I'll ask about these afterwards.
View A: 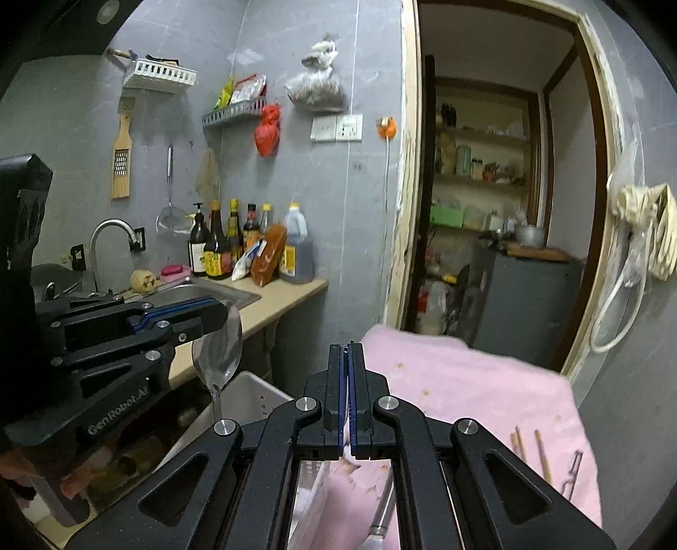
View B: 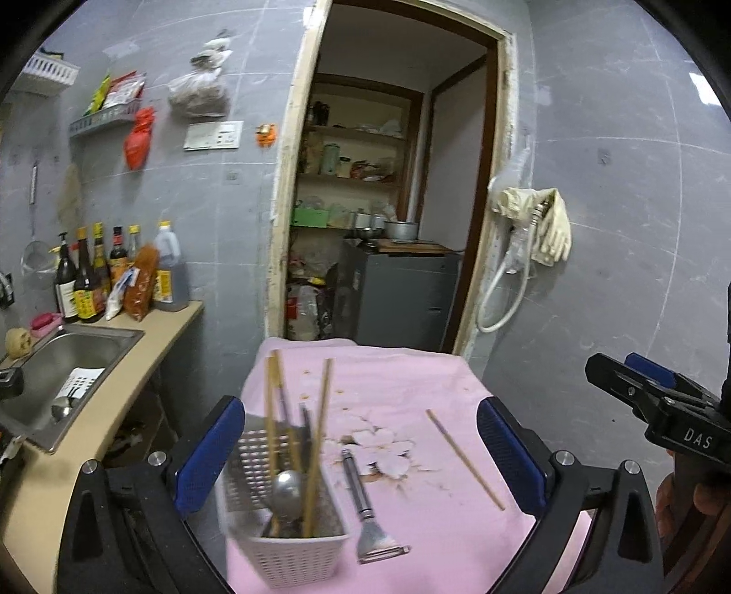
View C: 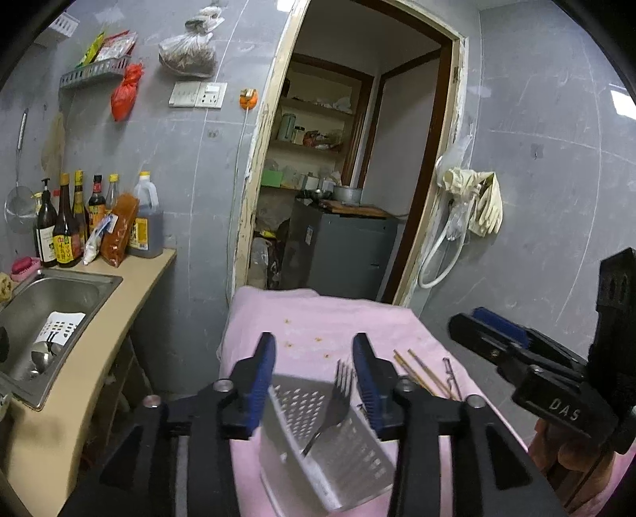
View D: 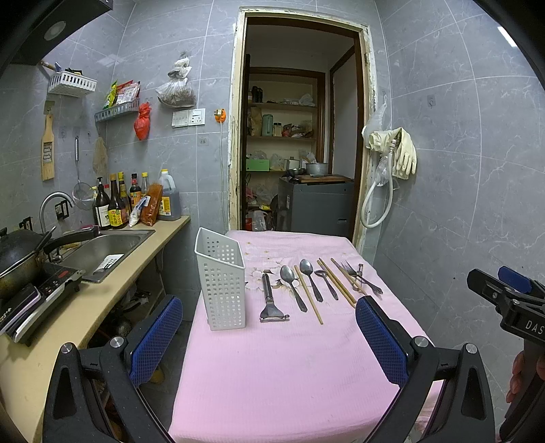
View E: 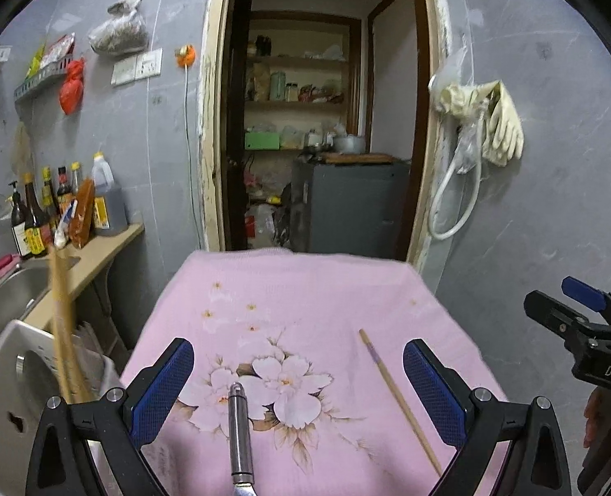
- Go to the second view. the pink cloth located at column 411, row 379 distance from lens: 0.564 metres
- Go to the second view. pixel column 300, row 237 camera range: 2.045 metres
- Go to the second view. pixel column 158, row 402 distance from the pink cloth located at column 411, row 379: 0.819 metres
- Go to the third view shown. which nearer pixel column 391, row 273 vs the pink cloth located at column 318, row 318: The pink cloth located at column 318, row 318
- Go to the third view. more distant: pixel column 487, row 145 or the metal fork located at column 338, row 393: Pixel column 487, row 145
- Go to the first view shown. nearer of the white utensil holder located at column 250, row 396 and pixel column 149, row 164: The white utensil holder located at column 250, row 396
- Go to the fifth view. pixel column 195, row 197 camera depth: 0.689 metres
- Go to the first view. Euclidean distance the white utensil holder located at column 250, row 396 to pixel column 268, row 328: 0.718 metres
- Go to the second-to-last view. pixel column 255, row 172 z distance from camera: 2.259 metres
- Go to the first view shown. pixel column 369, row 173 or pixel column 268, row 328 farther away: Pixel column 268, row 328
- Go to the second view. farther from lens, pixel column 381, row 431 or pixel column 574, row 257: Pixel column 574, row 257
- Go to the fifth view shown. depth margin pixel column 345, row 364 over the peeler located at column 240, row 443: 0.104 metres
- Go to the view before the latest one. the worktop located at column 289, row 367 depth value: 0.289 metres
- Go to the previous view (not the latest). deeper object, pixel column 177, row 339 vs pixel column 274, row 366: Pixel column 177, row 339
